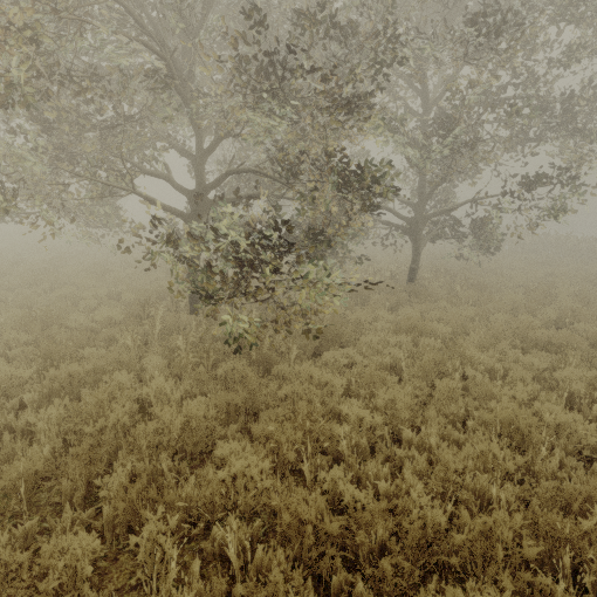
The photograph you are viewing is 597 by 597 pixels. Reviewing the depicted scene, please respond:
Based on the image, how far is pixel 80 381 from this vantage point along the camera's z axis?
243 inches

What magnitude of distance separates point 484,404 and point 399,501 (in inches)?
115

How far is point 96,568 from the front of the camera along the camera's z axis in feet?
11.4

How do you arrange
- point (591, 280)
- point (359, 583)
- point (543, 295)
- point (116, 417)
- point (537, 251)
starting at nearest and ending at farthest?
point (359, 583), point (116, 417), point (543, 295), point (591, 280), point (537, 251)

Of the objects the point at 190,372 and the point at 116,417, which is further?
the point at 190,372

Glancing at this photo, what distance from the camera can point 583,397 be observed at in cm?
614

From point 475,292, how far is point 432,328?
445 cm

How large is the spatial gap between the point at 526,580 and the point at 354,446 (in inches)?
82.7

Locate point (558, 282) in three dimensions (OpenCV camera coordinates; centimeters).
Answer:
(1049, -68, 1510)

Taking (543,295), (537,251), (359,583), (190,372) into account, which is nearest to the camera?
(359,583)

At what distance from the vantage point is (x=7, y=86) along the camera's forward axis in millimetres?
5011

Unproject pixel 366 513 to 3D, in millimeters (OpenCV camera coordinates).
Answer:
(601, 1871, 3431)

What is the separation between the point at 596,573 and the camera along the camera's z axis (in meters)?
3.31

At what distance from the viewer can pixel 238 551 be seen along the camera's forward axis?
11.7 ft

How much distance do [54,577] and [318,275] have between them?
4.25 m

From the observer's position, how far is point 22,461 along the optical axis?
388cm

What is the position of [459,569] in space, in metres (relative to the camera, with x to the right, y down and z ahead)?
(1.35, 2.25, 3.31)

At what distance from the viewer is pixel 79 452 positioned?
4.13 metres

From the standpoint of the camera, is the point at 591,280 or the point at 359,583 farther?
the point at 591,280

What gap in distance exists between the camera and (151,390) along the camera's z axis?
5.51m

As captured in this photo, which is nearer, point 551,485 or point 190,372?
point 551,485

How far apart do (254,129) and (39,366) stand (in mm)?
5612

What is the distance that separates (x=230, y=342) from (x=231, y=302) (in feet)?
2.30
